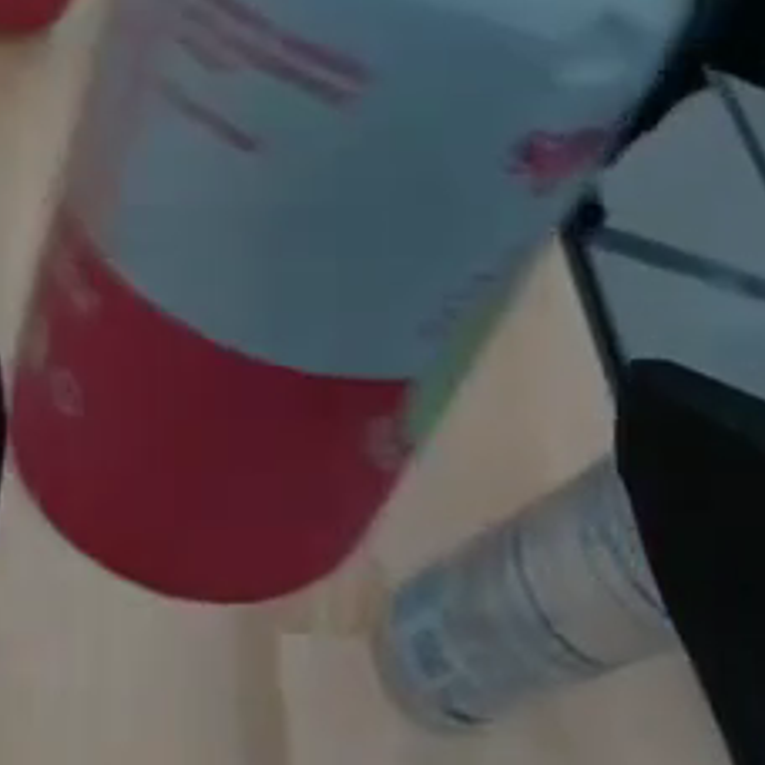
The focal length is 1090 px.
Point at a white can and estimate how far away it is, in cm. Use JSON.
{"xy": [531, 615], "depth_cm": 31.4}
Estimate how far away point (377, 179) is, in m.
0.12
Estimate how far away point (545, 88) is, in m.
0.11
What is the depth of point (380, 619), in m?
0.37
